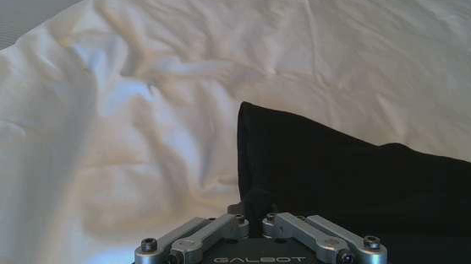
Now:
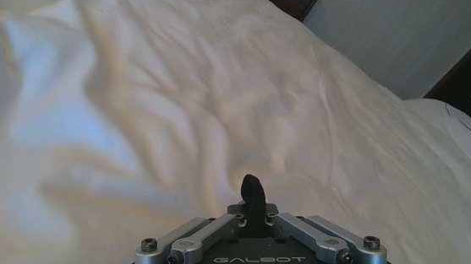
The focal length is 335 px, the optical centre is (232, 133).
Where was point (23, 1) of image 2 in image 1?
[64, 23]
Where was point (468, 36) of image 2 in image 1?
out of view
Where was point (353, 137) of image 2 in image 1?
[336, 29]
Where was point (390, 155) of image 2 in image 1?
[374, 32]
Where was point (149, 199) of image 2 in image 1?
[190, 117]
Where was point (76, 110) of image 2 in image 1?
[132, 83]
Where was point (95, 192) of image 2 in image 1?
[162, 122]
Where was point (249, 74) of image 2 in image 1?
[236, 10]
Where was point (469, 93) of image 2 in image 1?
out of view
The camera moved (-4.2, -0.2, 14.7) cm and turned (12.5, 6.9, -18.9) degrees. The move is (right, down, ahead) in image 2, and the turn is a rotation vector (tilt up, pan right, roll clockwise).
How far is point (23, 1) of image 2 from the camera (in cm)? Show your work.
In image 1: (64, 23)
Lens distortion: small
Corrected for the turn = (64, 23) rotated by (-12.5, -6.9, 18.9) degrees = (58, 40)
Shift in y = 40 - 1 = 39 px
Pixels from centre = 40 - 133 = -93 px
Depth = (focal length × move down - pixels from centre × move ahead) / shift = (335 × (-0.2) - (-93) × 14.7) / 39 = (-67 - (-1367.1)) / 39 = 1300.1 / 39 = 33.3 cm
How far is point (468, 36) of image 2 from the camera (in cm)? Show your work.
In image 1: out of view, so can't triangulate
Depth by eye ≈ 314.6 cm
